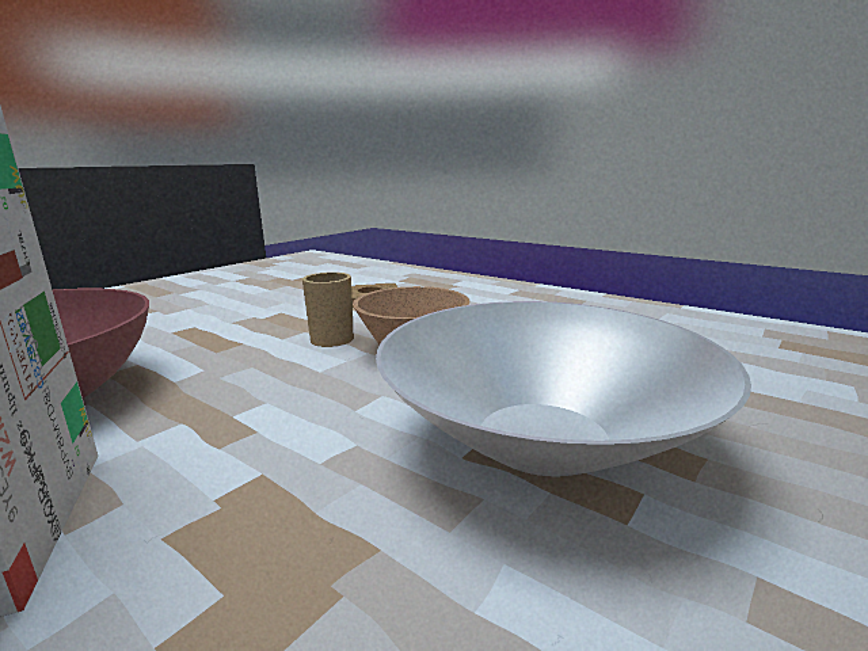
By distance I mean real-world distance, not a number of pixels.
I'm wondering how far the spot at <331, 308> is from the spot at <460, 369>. 155 mm.
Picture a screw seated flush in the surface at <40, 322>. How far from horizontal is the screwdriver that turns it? 0°.
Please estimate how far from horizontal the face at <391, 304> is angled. 62°.
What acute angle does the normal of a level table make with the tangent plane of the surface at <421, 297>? 27°.
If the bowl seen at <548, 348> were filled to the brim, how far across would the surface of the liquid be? 185 mm.
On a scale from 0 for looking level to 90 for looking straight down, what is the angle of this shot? 19°.
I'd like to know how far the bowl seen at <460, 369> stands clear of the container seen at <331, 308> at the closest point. 121 mm.
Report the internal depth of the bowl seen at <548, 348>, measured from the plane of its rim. 54 mm.
